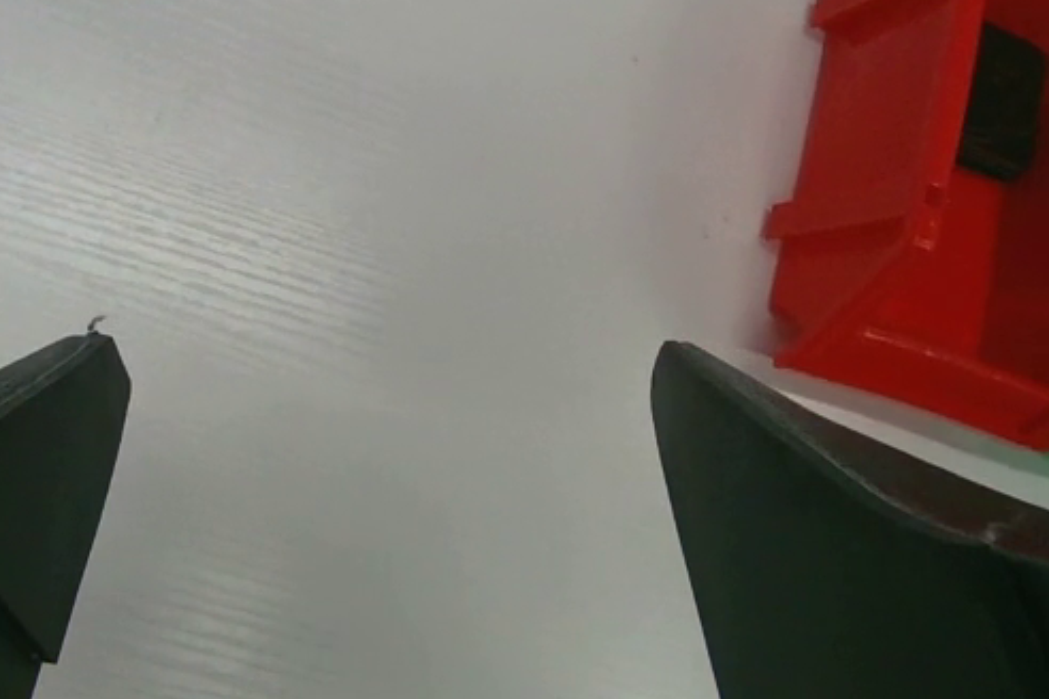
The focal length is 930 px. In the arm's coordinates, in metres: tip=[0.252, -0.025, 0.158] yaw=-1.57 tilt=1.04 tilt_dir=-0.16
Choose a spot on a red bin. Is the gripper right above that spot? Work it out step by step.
Red bin: at (988, 231)
Where the gripper would land: (272, 364)
Gap right in the picture ≈ 0.291 m
Gap up in the picture ≈ 0.058 m
Picture right, in the arm's axes = (cos(yaw), sin(yaw)) = (cos(-1.57), sin(-1.57)) = (0.001, -1.000)
Picture up, in the arm's axes = (-sin(yaw), cos(yaw)) = (1.000, 0.001)
Move = gap right × picture right + gap up × picture up = 0.291 × (0.001, -1.000) + 0.058 × (1.000, 0.001) = (0.058, -0.291) m
Target = tip + move = (0.252, -0.025) + (0.058, -0.291) = (0.310, -0.316) m
Distance to move = √(0.058² + (-0.291)²) = 0.297 m
Lined up (within 0.02 m)? 0.297 ≥ 0.02, so no
